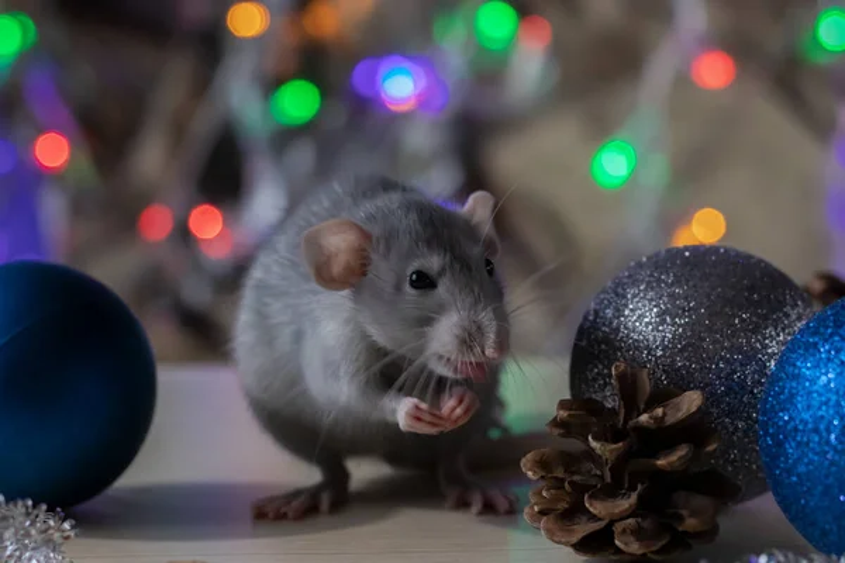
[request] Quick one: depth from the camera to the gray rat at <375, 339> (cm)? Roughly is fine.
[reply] approximately 44 cm
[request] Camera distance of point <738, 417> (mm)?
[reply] approximately 426 mm
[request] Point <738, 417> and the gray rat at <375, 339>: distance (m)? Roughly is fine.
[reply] approximately 0.11 m
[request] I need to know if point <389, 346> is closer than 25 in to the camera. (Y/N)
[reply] Y
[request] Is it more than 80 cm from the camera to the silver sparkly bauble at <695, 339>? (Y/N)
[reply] N
